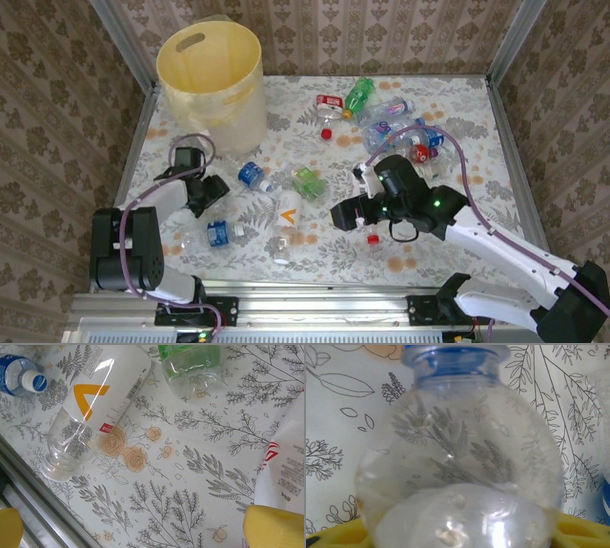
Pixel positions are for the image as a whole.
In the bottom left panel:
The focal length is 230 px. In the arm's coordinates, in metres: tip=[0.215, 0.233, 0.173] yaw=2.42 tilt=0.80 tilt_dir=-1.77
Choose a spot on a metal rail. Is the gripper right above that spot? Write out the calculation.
Metal rail: pixel (14, 467)
Spot straight below the gripper: (201, 497)
Gap right in the picture ~ -0.300 m
Gap up in the picture ~ 0.045 m
Picture right, in the arm's axes = (cos(yaw), sin(yaw)) = (cos(2.42), sin(2.42)) = (-0.751, 0.661)
Picture up, in the arm's axes = (-sin(yaw), cos(yaw)) = (-0.661, -0.751)
Move = gap right * picture right + gap up * picture up = -0.300 * (-0.751, 0.661) + 0.045 * (-0.661, -0.751) = (0.196, -0.232) m
Goal = tip + move = (0.215, 0.233) + (0.196, -0.232) = (0.411, 0.001) m
Length of the move = sqrt(0.196**2 + (-0.232)**2) = 0.304 m
Lined up (within 0.02 m)? 0.304 >= 0.02, so no
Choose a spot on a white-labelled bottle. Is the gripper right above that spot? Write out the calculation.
White-labelled bottle: pixel (97, 404)
Spot straight below the gripper: (201, 497)
Gap right in the picture ~ -0.088 m
Gap up in the picture ~ 0.097 m
Picture right, in the arm's axes = (cos(yaw), sin(yaw)) = (cos(2.42), sin(2.42)) = (-0.751, 0.661)
Picture up, in the arm's axes = (-sin(yaw), cos(yaw)) = (-0.661, -0.751)
Move = gap right * picture right + gap up * picture up = -0.088 * (-0.751, 0.661) + 0.097 * (-0.661, -0.751) = (0.002, -0.131) m
Goal = tip + move = (0.215, 0.233) + (0.002, -0.131) = (0.217, 0.102) m
Length of the move = sqrt(0.002**2 + (-0.131)**2) = 0.131 m
Lined up (within 0.02 m)? 0.131 >= 0.02, so no
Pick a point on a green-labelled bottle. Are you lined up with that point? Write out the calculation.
Green-labelled bottle: pixel (186, 347)
Spot straight below the gripper: (201, 497)
Gap right in the picture ~ 0.009 m (measured in the arm's xy plane; from this camera angle, the point appears left of the landing spot)
Gap up in the picture ~ 0.137 m
Picture right, in the arm's axes = (cos(yaw), sin(yaw)) = (cos(2.42), sin(2.42)) = (-0.751, 0.661)
Picture up, in the arm's axes = (-sin(yaw), cos(yaw)) = (-0.661, -0.751)
Move = gap right * picture right + gap up * picture up = 0.009 * (-0.751, 0.661) + 0.137 * (-0.661, -0.751) = (-0.097, -0.097) m
Goal = tip + move = (0.215, 0.233) + (-0.097, -0.097) = (0.118, 0.136) m
Length of the move = sqrt((-0.097)**2 + (-0.097)**2) = 0.137 m
Lined up (within 0.02 m)? 0.137 >= 0.02, so no
